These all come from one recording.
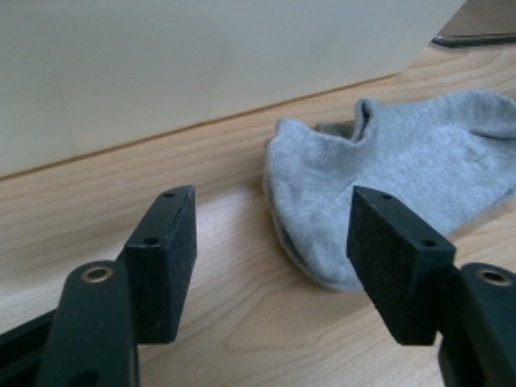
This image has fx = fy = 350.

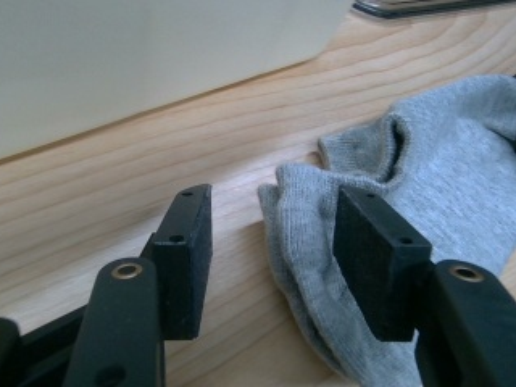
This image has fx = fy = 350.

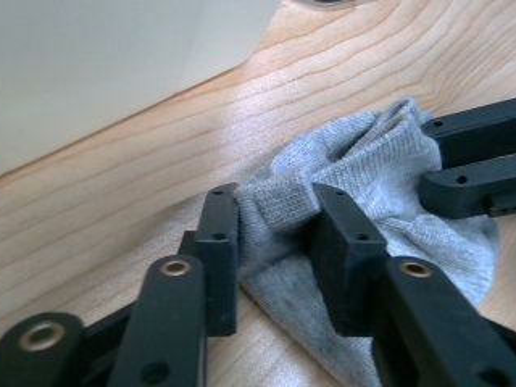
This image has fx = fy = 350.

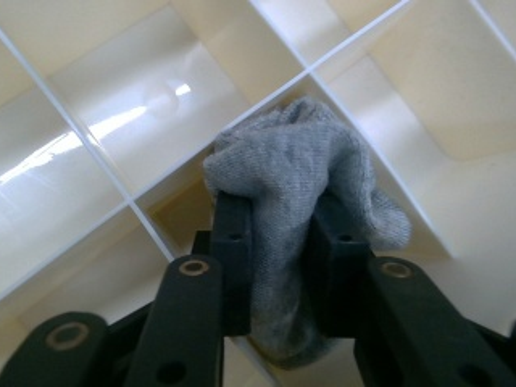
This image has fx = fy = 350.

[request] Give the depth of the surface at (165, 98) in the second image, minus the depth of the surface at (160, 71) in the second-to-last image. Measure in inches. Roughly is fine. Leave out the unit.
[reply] 1
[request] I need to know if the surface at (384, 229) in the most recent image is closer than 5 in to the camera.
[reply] yes
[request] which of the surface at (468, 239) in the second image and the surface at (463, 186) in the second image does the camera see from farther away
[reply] surface at (463, 186) in the second image
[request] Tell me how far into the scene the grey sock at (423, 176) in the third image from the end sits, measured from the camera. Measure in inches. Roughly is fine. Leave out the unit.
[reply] 6
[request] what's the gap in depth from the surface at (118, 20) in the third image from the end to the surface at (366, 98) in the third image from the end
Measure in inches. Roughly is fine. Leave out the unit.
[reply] 4
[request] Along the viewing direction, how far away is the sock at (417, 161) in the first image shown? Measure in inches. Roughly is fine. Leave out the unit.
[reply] 7
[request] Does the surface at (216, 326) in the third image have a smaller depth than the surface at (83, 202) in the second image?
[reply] yes
